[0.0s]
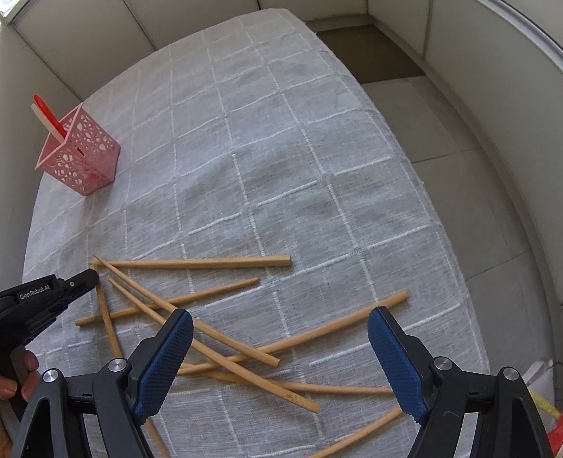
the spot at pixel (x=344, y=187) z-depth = 20.7 cm.
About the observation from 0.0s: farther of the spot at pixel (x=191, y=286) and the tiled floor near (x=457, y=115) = The tiled floor near (x=457, y=115).
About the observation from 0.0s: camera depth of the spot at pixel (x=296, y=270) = 19.6 cm.
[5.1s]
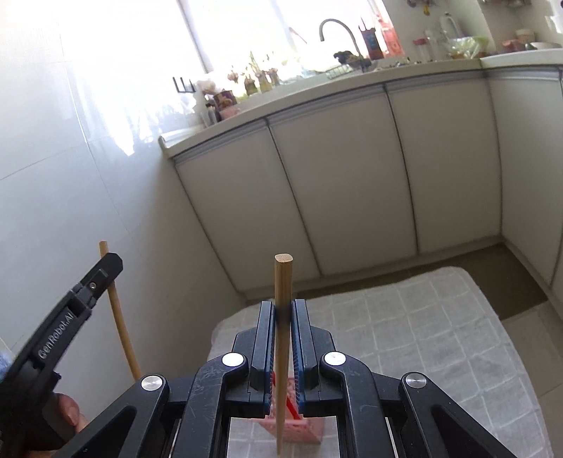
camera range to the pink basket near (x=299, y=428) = 22.9 cm.
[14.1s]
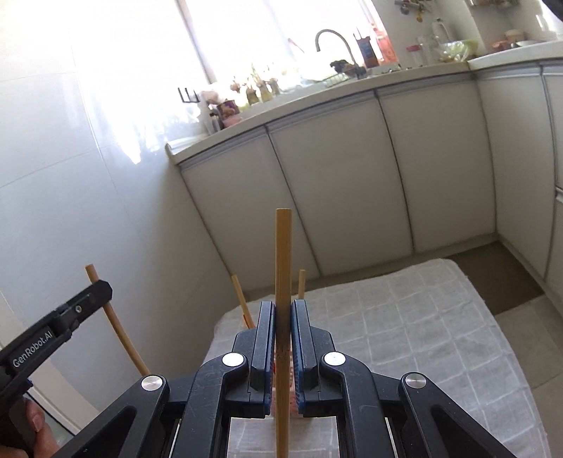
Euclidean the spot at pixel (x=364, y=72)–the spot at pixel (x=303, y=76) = 34.0 cm.
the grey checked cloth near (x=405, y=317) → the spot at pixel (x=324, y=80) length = 115.9 cm.
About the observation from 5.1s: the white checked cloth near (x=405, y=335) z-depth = 37.8 cm.
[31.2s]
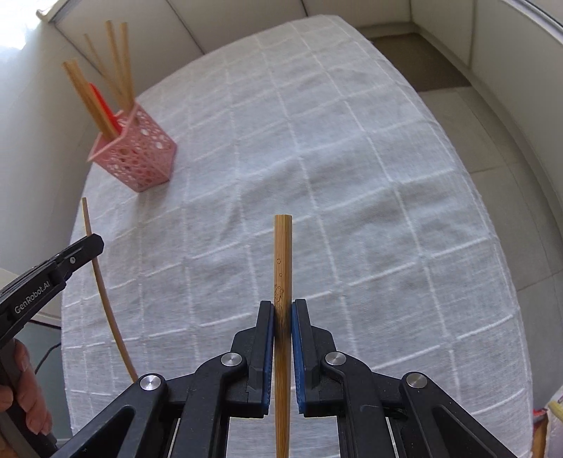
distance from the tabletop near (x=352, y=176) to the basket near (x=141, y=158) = 24.6 cm.
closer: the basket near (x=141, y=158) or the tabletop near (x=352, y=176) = The tabletop.
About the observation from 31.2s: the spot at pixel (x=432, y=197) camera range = 18.7 cm.
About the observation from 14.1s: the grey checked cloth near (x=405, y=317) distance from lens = 40.5 cm.
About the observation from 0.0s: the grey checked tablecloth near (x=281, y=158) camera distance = 22.7 cm.
